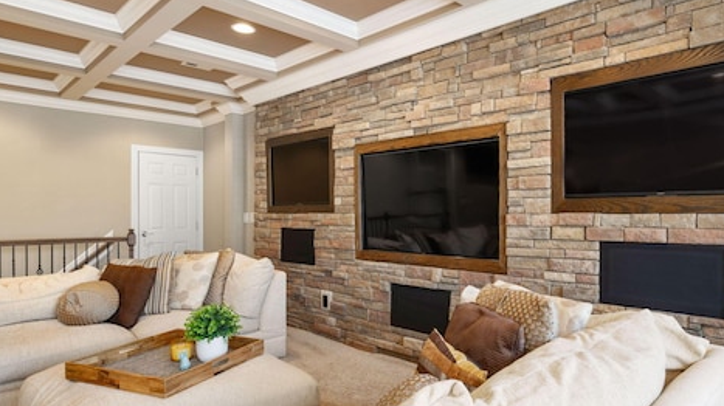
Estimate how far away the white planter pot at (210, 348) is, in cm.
229.5
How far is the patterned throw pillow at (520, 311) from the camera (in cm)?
171.1
